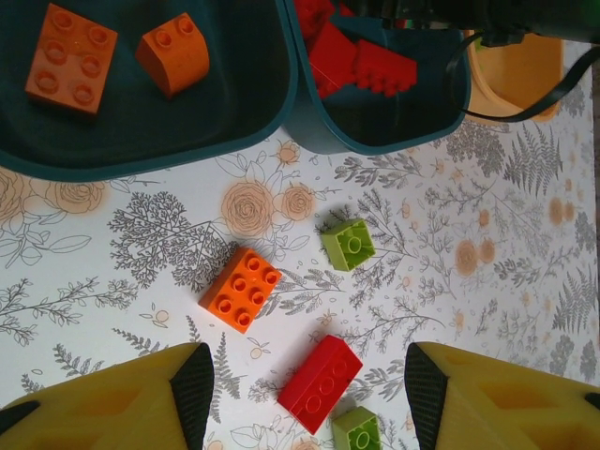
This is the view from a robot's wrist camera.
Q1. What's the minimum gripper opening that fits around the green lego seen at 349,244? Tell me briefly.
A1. 3.7 cm

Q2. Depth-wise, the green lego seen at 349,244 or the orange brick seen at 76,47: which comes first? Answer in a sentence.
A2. Pretty sure it's the orange brick.

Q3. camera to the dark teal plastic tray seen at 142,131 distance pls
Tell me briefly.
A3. 22.1 cm.

